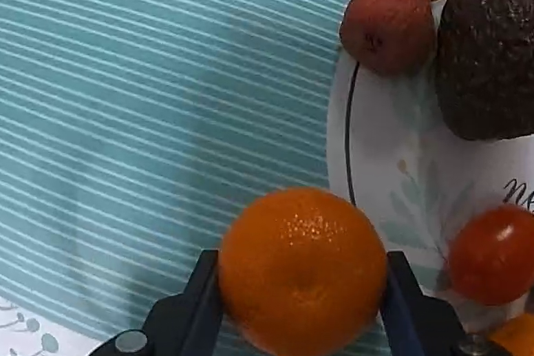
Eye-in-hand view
<question>After swapping the positions of the dark avocado and the orange near (300, 260) in an editor, which side of the orange near (300, 260) is the dark avocado on, left or right?
A) left
B) right</question>
<answer>A)</answer>
<question>If the camera pans steadily, which direction, right or left, keeps the dark avocado in view the longest?
A) left
B) right</question>
<answer>B)</answer>
